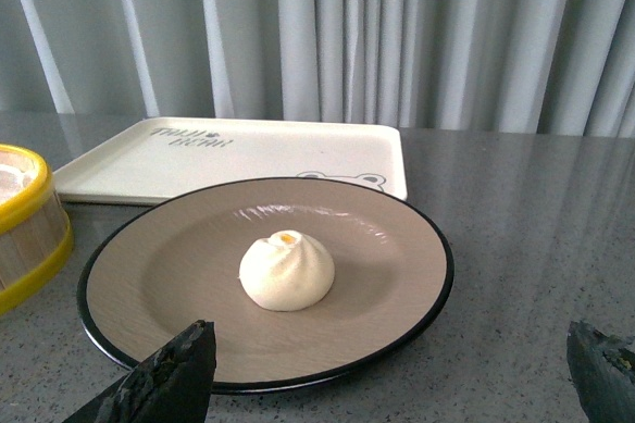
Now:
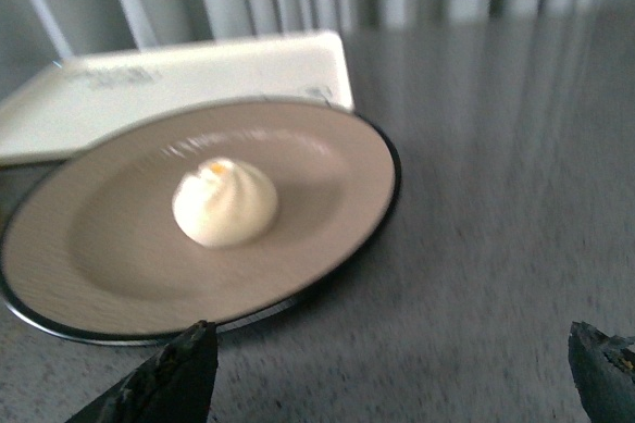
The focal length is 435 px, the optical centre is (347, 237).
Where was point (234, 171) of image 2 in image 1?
[301, 242]
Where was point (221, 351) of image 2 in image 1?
[261, 410]
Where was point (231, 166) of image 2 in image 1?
[299, 238]
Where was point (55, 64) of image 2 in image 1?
[144, 121]
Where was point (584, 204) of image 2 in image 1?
[623, 325]
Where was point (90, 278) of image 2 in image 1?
[157, 320]
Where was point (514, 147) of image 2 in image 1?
[557, 258]
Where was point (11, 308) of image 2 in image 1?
[89, 334]
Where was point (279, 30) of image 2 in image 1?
[344, 119]
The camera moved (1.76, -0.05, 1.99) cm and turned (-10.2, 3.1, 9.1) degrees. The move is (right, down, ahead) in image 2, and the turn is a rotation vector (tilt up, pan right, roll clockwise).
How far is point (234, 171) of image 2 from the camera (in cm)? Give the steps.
In image 1: (301, 242)
Lens distortion: small
With the camera's turn undone = (301, 242) rotated by (10.2, -3.1, -9.1) degrees = (272, 173)
Shift in x = 272 - 234 = 38 px
Pixels from centre = 272 - 347 = -75 px
Depth = (focal length * move right - pixels from centre * move ahead) / shift = (435 * 1.76 - (-75) * 1.99) / 38 = (765.6 - (-149.25)) / 38 = 914.85 / 38 = 24.1 cm
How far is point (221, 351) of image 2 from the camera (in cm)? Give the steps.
In image 1: (261, 410)
Lens distortion: small
With the camera's turn undone = (261, 410) rotated by (10.2, -3.1, -9.1) degrees = (263, 339)
Shift in x = 263 - 221 = 42 px
Pixels from centre = 263 - 347 = -84 px
Depth = (focal length * move right - pixels from centre * move ahead) / shift = (435 * 1.76 - (-84) * 1.99) / 42 = (765.6 - (-167.16)) / 42 = 932.76 / 42 = 22.2 cm
